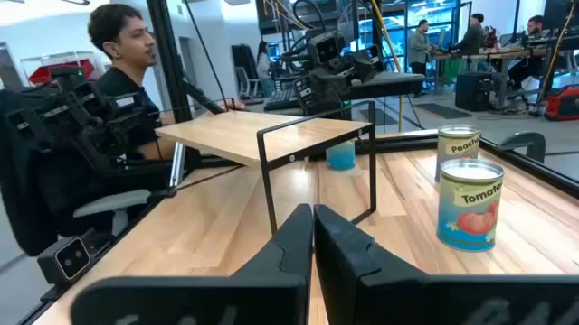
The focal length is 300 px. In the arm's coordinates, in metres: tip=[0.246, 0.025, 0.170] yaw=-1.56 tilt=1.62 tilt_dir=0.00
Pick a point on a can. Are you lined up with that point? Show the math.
Can: at (471, 177)
Spot straight below the gripper: below the image
Error right in the image ≈ 0.198 m
Error up in the image ≈ 0.223 m
Image right, in the arm's axes = (cos(yaw), sin(yaw)) = (cos(-1.56), sin(-1.56)) = (0.011, -1.000)
Image up, in the arm's axes = (-sin(yaw), cos(yaw)) = (1.000, 0.011)
Move = error right * image right + error up * image up = 0.198 * (0.011, -1.000) + 0.223 * (1.000, 0.011) = (0.225, -0.196) m
New position = tip + move = (0.246, 0.025) + (0.225, -0.196) = (0.471, -0.171) m
Distance to move = sqrt(0.225^2 + (-0.196)^2) = 0.298 m
Lined up (within 0.02 m)? 0.298 >= 0.02, so no
